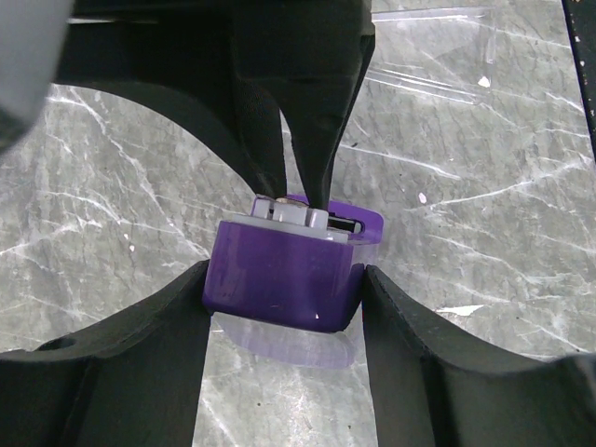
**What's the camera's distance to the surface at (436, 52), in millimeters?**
321 millimeters.

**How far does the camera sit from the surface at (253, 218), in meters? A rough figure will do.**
0.11 meters.

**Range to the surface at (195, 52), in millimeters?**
95 millimeters.

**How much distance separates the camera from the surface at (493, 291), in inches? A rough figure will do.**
11 inches.

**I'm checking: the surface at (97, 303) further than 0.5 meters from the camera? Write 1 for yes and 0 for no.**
0

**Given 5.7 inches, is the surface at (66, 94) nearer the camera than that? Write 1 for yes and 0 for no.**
0

